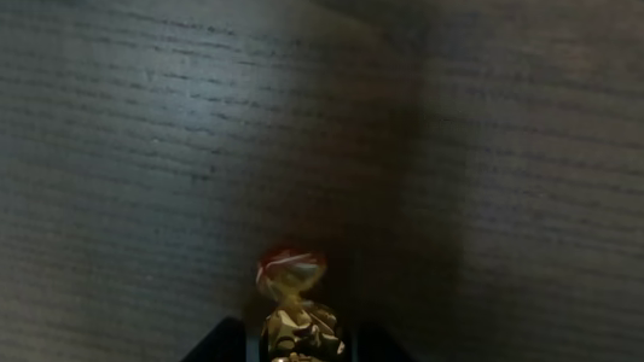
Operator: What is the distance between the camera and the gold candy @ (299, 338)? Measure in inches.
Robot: Approx. 3.1 inches
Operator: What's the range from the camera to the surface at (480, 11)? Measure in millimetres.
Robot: Approx. 84 millimetres
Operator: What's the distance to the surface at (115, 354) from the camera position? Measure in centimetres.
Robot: Approx. 10.0 centimetres
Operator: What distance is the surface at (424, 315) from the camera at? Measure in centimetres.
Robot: Approx. 9.7 centimetres
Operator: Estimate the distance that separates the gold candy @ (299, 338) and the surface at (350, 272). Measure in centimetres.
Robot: Approx. 2.2 centimetres
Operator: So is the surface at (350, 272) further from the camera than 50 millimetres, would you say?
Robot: Yep
